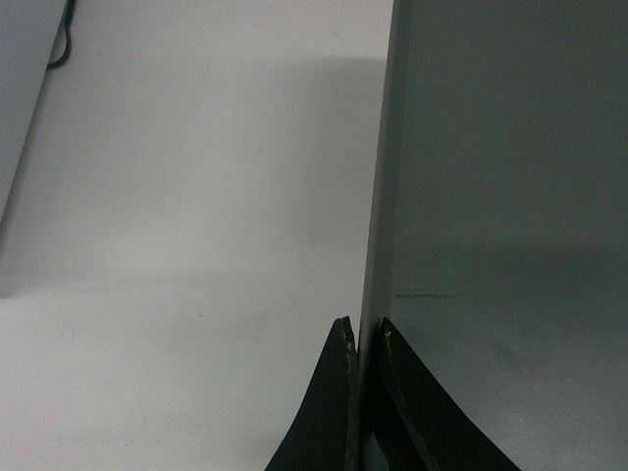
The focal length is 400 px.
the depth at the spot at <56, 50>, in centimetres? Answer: approximately 29.4 centimetres
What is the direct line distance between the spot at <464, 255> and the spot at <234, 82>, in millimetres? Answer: approximately 244 millimetres
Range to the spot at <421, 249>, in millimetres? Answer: approximately 116 millimetres
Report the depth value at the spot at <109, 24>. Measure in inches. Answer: approximately 12.2 inches
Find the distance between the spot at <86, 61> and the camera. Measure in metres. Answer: approximately 0.299 metres
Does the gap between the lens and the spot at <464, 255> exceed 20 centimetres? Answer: no
